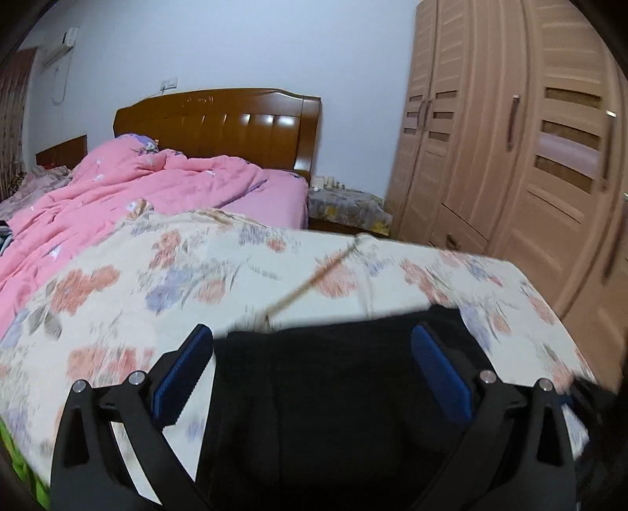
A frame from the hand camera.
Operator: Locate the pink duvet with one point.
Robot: (130, 197)
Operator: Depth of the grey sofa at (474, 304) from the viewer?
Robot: not in view
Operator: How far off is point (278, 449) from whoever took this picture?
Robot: 5.1 inches
